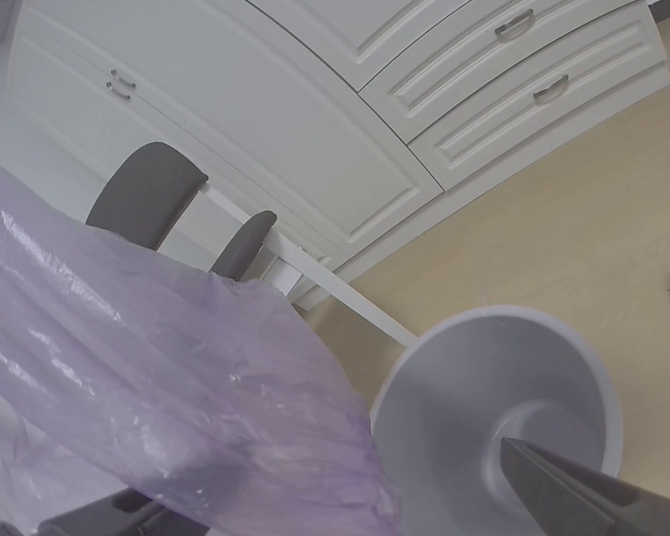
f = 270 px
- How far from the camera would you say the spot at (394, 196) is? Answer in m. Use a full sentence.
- Relative to the camera, the spot at (394, 196) sits at a depth of 0.800 m.
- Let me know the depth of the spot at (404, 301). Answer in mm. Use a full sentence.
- The range from the camera to the spot at (404, 301) is 735 mm.
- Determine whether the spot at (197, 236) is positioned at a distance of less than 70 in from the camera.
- yes
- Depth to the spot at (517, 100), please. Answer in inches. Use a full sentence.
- The camera is separated from the spot at (517, 100) by 21.4 in.
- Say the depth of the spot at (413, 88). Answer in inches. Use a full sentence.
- The range from the camera to the spot at (413, 88) is 23.3 in.
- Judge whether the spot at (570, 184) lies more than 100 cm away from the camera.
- no
